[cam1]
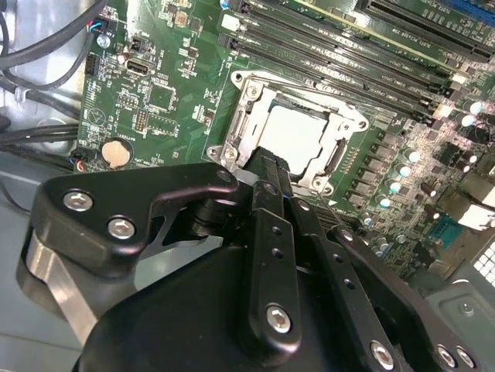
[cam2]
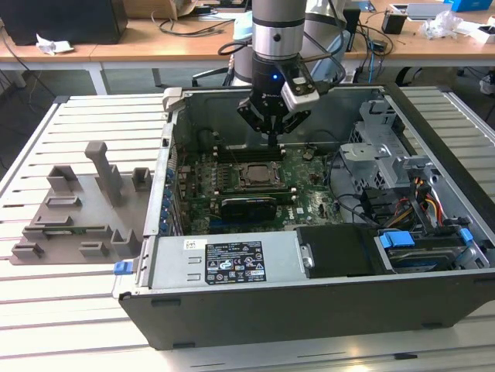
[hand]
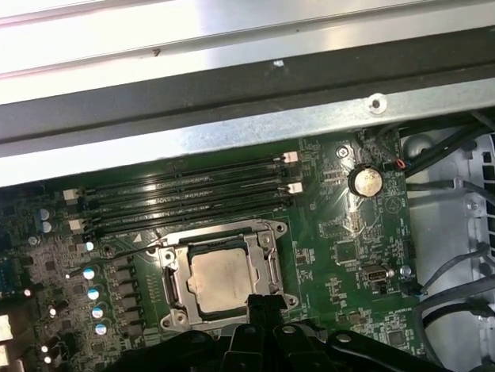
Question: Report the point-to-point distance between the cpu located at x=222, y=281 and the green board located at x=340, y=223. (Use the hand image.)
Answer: That's roughly 96 mm.

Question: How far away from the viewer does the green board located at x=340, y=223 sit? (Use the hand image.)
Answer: Close to 232 mm.

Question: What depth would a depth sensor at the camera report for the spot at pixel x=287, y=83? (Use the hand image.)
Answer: About 74 mm from the camera.

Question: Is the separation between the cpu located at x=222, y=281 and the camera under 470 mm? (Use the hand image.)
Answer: Yes

